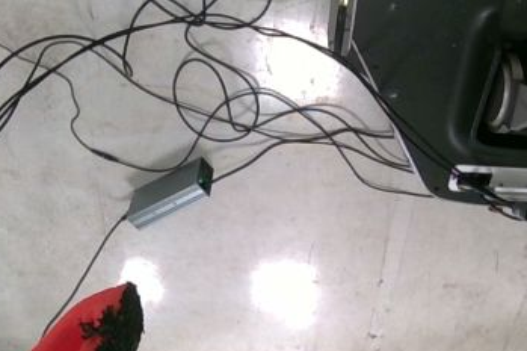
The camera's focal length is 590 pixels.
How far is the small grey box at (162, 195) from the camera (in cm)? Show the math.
Physical size ≈ 21.8 cm
Edges: (126, 213), (212, 172)
Size in pixels = √((212 - 126)² + (213 - 172)²) = 95 px
Depth = focal length × physical size / size in pixels = 590 × 21.8 / 95 = 135.4 cm
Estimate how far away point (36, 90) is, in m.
1.246
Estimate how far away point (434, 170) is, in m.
0.969
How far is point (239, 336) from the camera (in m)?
1.809
